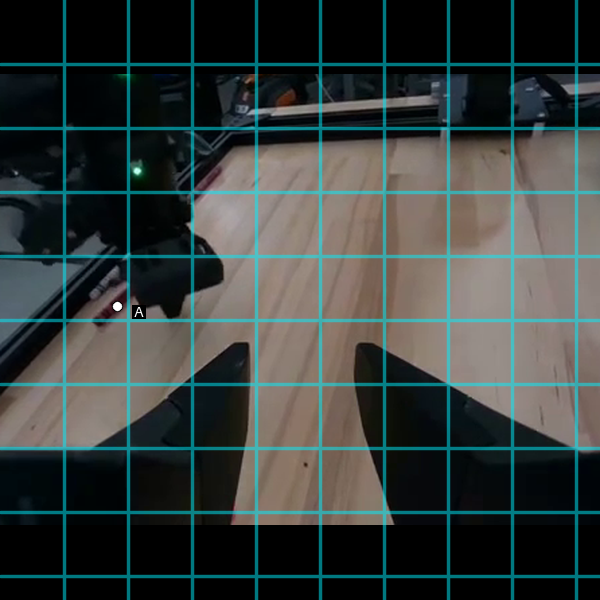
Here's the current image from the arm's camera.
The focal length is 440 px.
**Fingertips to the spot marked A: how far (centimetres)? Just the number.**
32.1

